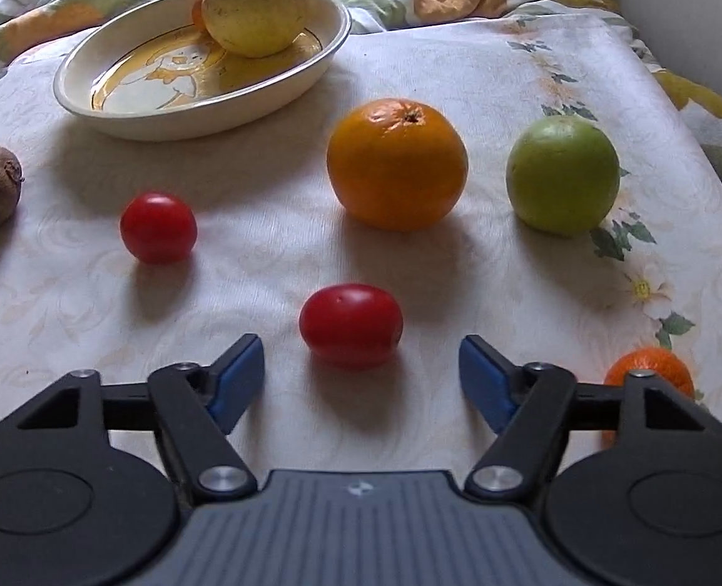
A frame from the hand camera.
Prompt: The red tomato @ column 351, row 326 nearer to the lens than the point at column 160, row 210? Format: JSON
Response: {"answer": true}

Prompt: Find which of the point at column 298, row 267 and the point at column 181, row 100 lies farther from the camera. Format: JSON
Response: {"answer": "point at column 181, row 100"}

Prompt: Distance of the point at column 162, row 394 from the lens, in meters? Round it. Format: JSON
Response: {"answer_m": 0.08}

